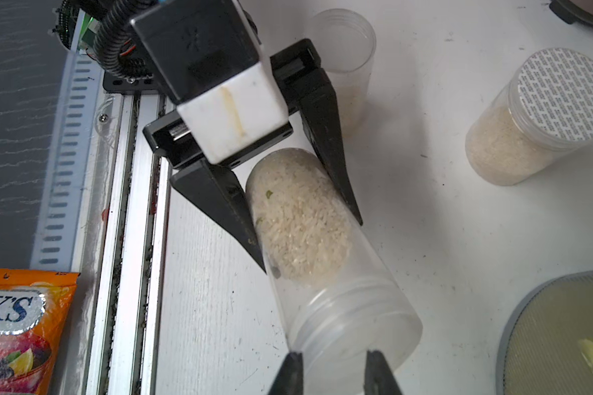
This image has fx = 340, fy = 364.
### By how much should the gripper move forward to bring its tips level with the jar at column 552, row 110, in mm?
209

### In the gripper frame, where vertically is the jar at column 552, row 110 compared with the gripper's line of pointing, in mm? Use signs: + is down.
-10

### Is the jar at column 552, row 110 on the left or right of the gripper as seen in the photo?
right

